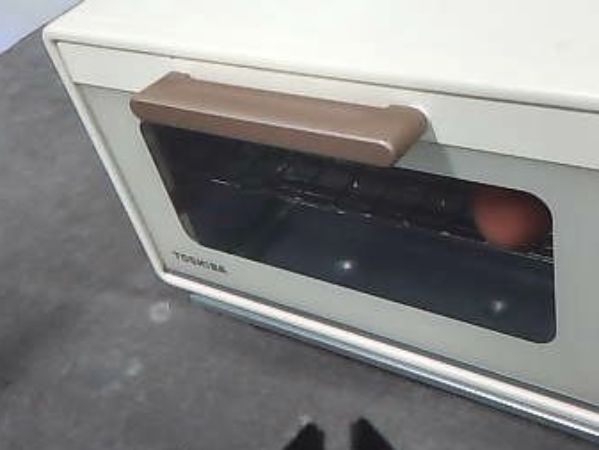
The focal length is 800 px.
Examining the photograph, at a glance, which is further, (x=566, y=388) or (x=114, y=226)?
(x=114, y=226)

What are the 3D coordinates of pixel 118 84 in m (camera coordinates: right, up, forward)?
(-0.092, 0.072, 0.417)

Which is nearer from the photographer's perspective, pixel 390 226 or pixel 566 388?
pixel 566 388

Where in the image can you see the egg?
(514, 216)

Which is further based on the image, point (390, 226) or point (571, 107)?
point (390, 226)

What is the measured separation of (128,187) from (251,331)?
116mm

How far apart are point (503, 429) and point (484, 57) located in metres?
0.204

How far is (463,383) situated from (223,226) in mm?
187

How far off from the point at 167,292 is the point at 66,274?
0.289 ft

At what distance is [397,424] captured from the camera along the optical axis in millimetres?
424

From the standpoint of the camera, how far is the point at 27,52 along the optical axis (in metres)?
0.914

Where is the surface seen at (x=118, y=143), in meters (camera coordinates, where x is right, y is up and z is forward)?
(-0.102, 0.046, 0.460)

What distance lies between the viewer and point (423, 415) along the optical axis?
16.68 inches

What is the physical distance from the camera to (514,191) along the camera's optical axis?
13.08 inches

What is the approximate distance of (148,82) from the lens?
0.400 m

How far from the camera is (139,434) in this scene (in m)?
0.458

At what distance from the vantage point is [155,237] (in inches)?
20.07

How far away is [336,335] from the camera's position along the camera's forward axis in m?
0.455
